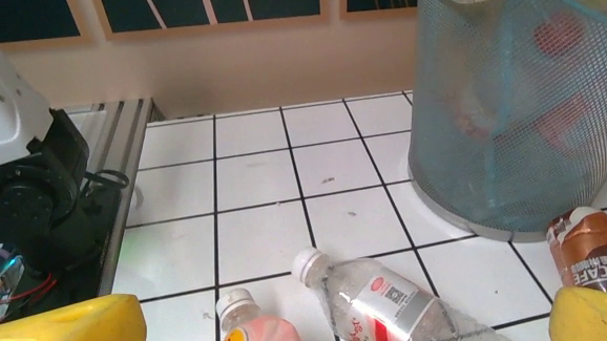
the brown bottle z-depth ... 35.0 centimeters.
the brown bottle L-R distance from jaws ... Right 21.7 centimeters.
